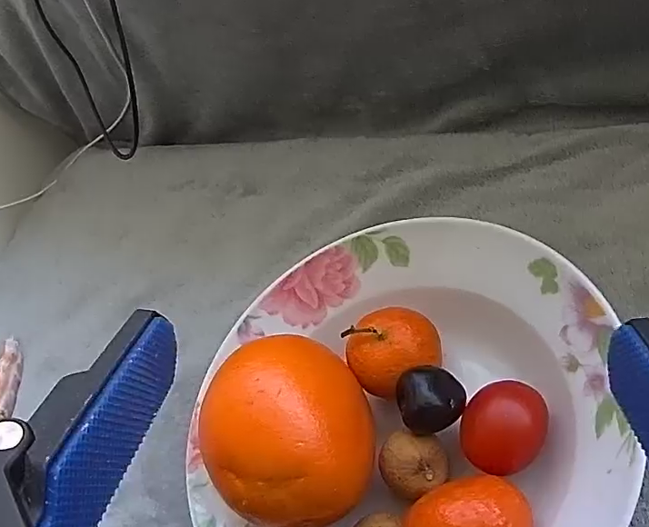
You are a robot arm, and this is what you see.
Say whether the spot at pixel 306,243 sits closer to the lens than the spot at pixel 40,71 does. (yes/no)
Yes.
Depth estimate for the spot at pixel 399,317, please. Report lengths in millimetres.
About 209mm.
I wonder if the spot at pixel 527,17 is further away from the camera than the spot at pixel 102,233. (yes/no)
No.
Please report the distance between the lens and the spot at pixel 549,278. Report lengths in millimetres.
About 188mm.
